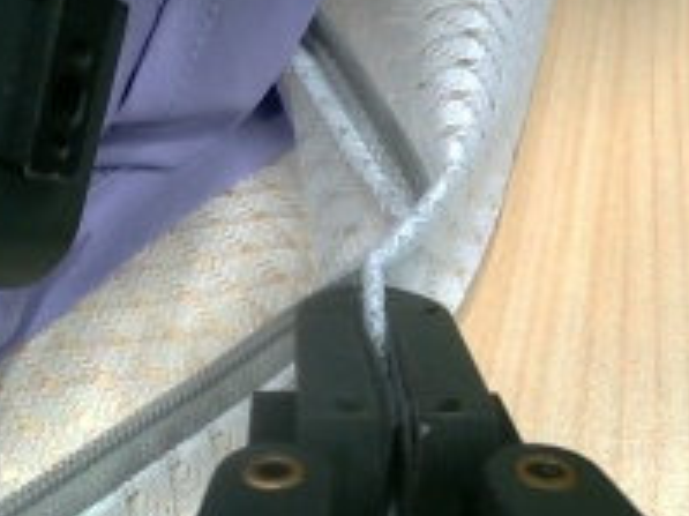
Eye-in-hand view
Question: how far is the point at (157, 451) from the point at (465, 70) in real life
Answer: 0.074 m.

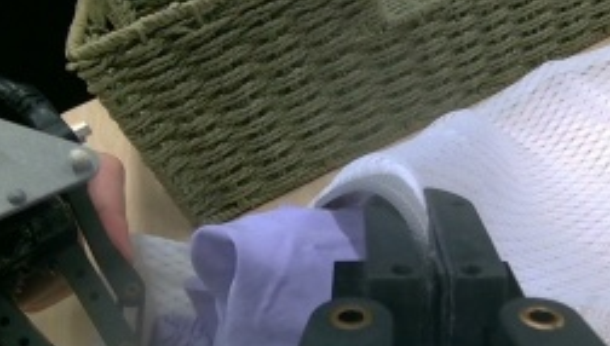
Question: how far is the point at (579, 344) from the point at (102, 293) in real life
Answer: 0.187 m.

